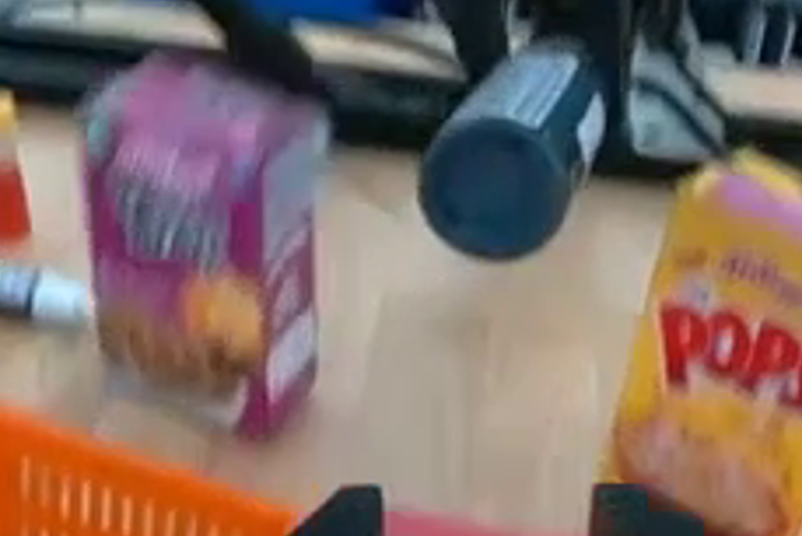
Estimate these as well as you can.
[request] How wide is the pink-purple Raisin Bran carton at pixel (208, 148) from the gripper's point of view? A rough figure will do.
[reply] 78 mm
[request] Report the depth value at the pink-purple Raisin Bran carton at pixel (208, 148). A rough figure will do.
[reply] 359 mm
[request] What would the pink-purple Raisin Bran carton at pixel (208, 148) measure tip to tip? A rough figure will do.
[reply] 125 mm
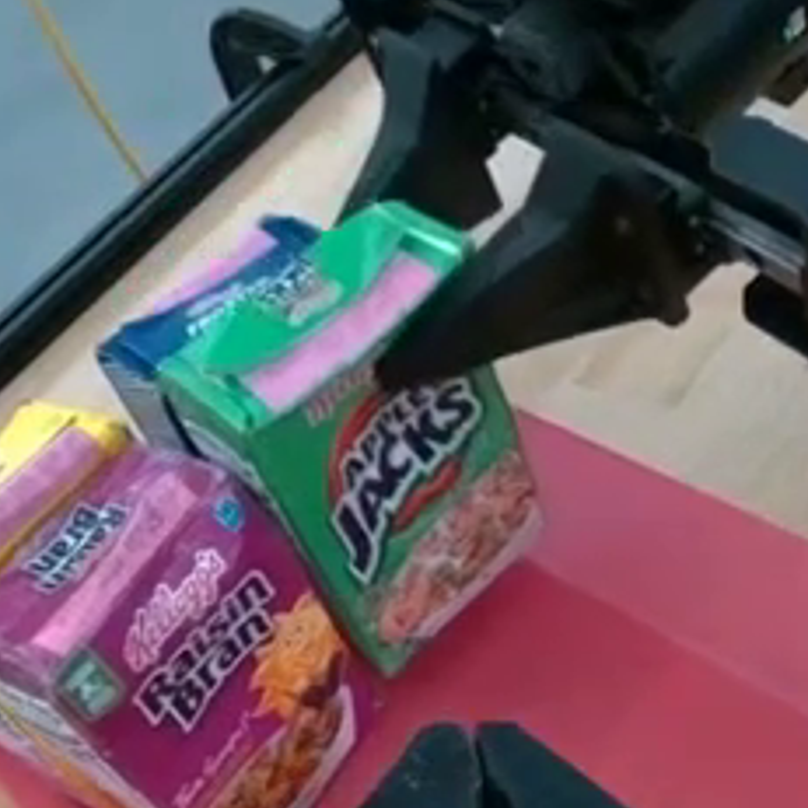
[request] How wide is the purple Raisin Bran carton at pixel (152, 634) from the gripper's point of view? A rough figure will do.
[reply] 75 mm
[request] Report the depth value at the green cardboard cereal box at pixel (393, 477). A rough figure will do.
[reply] 301 mm
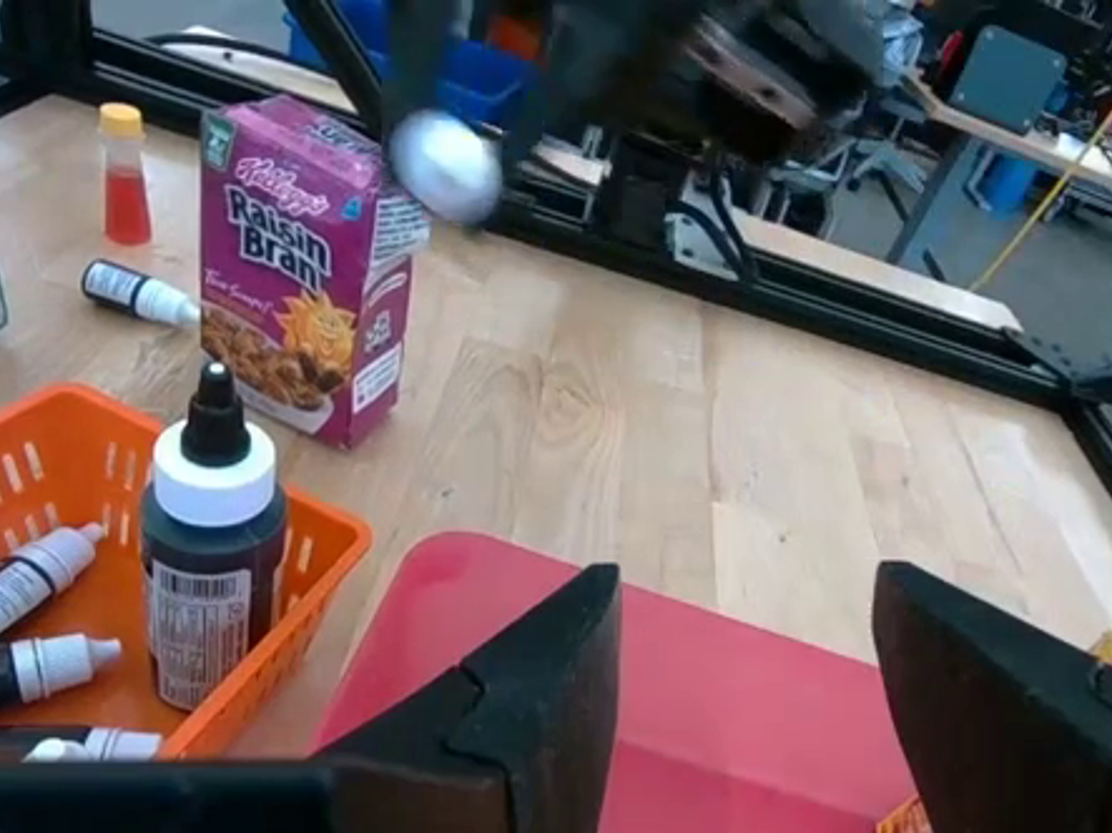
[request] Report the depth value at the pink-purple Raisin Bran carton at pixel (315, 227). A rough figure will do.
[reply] 284 mm
